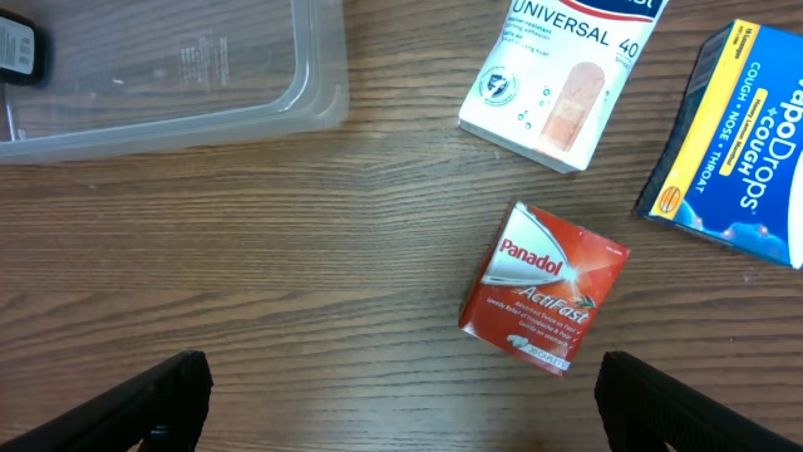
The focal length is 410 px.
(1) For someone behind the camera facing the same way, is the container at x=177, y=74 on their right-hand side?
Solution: No
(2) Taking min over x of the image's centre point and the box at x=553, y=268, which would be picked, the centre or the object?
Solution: The centre
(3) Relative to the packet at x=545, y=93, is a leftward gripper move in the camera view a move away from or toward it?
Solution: Away from
